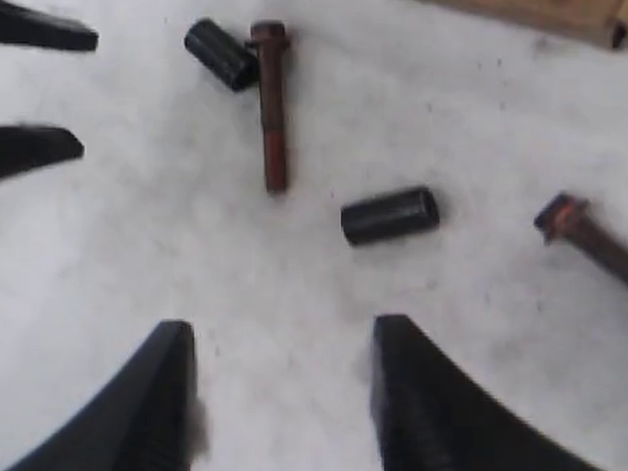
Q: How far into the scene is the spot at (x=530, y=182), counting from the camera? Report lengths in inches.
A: 9.6 inches
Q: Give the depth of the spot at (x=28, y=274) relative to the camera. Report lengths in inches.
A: 13.6 inches
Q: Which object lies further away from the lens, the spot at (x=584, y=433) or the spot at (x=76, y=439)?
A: the spot at (x=584, y=433)
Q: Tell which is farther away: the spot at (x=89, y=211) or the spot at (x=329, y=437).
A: the spot at (x=89, y=211)
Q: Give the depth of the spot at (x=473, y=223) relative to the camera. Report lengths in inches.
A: 10.0 inches
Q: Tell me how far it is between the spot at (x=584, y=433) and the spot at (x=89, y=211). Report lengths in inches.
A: 9.4 inches
